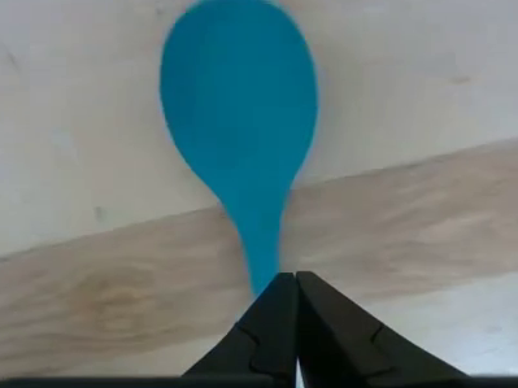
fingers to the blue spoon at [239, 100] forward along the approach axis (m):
0.014
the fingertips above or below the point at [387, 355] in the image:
above
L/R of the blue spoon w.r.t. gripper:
left
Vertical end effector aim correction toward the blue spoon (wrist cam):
up
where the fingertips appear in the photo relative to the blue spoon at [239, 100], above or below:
below
